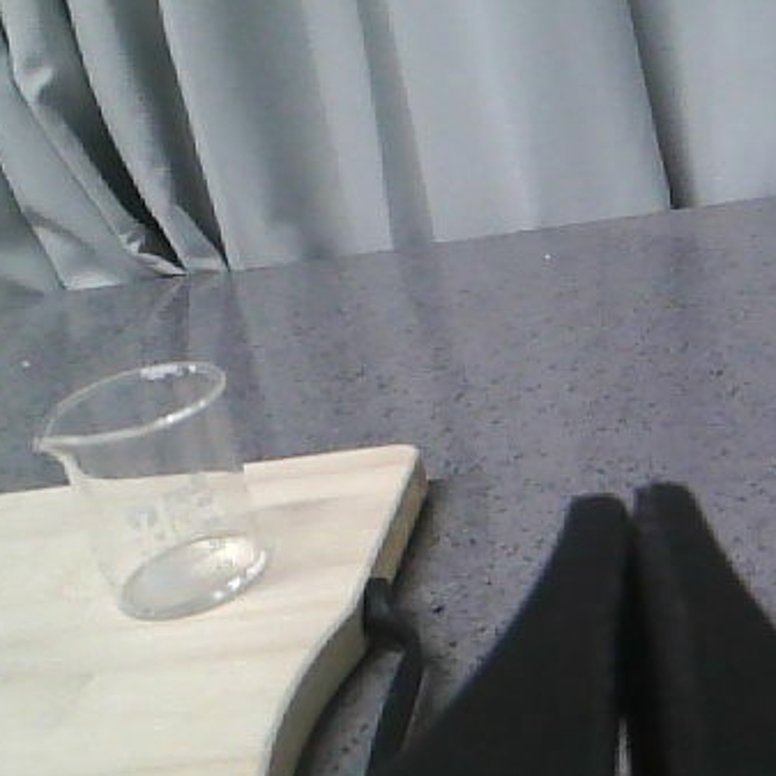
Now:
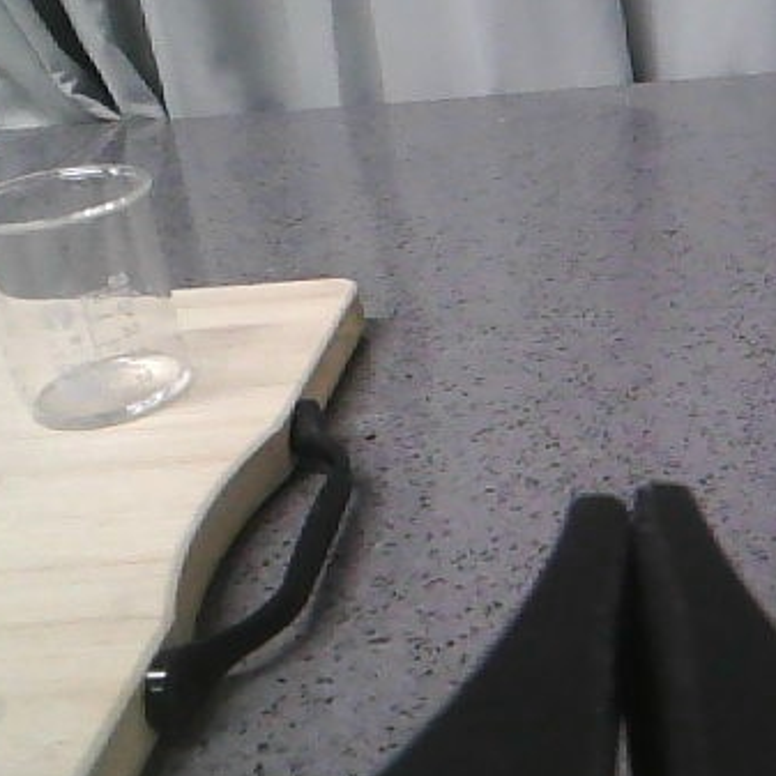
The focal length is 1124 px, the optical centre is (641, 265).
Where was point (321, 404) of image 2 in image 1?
[389, 578]
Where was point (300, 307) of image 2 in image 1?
[365, 477]
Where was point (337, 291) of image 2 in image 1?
[400, 458]
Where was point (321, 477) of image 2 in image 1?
[393, 656]
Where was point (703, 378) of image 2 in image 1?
[758, 533]
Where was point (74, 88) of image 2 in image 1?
[140, 247]
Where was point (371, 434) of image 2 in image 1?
[439, 606]
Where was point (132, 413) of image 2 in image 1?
[213, 600]
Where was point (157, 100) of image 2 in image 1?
[218, 253]
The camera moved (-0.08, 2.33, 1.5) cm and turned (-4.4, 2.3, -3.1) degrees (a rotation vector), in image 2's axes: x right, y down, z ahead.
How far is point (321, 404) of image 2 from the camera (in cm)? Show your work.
Same point in image 1: (389, 578)
Lens distortion: small
With the camera's turn undone = (389, 578) rotated by (4.4, -2.3, 3.1) degrees = (332, 474)
Shift in y = 474 - 404 = 70 px
Pixels from centre = 474 - 265 = 209 px
Depth = (focal length * move down - pixels from centre * move ahead) / shift = (1124 * 2.33 - 209 * 1.5) / 70 = (2618.92 - 313.5) / 70 = 2305.42 / 70 = 32.9 cm
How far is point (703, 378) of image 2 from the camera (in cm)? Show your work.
Same point in image 1: (758, 533)
Lens distortion: small
With the camera's turn undone = (758, 533) rotated by (4.4, -2.3, 3.1) degrees = (699, 447)
Shift in y = 447 - 378 = 69 px
Pixels from centre = 447 - 265 = 182 px
Depth = (focal length * move down - pixels from centre * move ahead) / shift = (1124 * 2.33 - 182 * 1.5) / 69 = (2618.92 - 273) / 69 = 2345.92 / 69 = 34.0 cm
